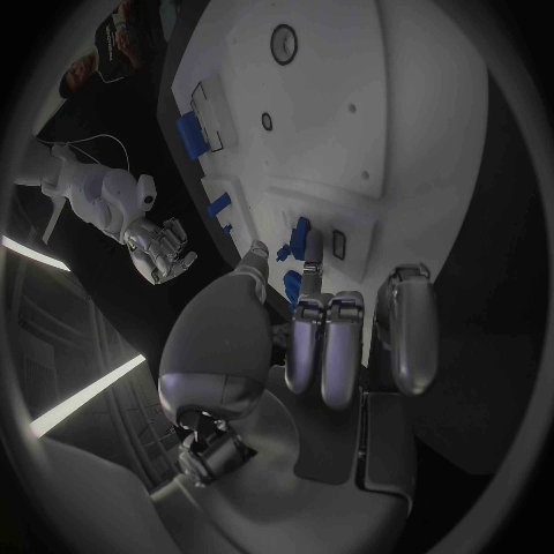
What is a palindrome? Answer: A palindrome is a word or phrase that reads the same forwards and backwards.
What's farther from the viewpoint: point [330, 169] or point [367, 276]? Answer: point [367, 276]
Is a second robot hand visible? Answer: Yes, on the left.
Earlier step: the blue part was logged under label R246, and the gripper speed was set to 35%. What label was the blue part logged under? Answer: R246
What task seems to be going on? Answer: A robot hand seems to be handling small blue parts on a white board.
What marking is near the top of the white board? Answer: A dark ring outline.
depth check: the task board at pixel [381, 128] vs point [271, 185], which is farther Answer: point [271, 185]
